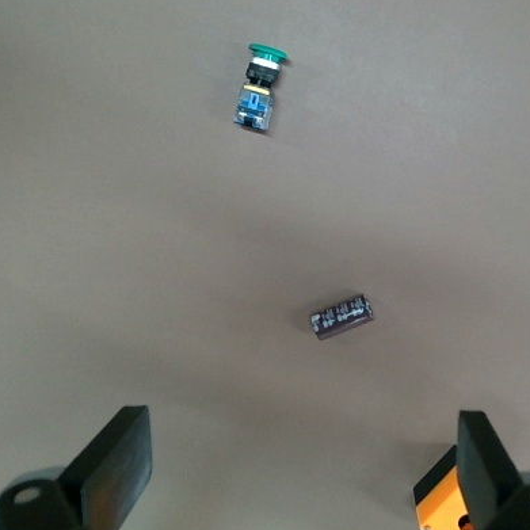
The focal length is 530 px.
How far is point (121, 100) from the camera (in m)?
0.534
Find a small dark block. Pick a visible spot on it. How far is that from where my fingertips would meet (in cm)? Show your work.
Where the fingertips would meet: pixel (309, 423), depth ≈ 16.4 cm
Small dark block: pixel (354, 312), depth ≈ 55.1 cm
Forward = object depth - fingertip depth = 55.1 - 16.4 = 38.7 cm
Right of the fingertips ≈ 2.2 cm
Down from the fingertips ≈ 2.4 cm
Distance = √(forward² + right² + down²) = √(38.7² + 2.2² + 2.4²) = 38.8 cm
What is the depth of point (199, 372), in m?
0.587
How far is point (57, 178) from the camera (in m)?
0.550
